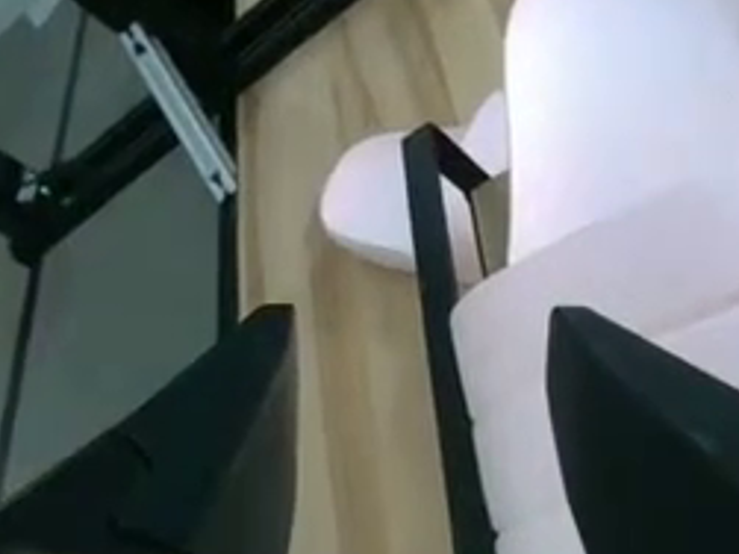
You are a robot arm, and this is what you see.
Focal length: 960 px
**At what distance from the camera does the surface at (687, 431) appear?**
7.8 centimetres

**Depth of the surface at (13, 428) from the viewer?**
263.5 centimetres

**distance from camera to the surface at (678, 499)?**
7.8 centimetres

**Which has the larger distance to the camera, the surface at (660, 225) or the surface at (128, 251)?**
the surface at (128, 251)

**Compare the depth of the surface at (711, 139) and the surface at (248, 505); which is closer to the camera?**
the surface at (248, 505)

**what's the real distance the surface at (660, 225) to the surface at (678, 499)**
10.1 centimetres

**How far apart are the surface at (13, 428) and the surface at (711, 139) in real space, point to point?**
266.7 centimetres

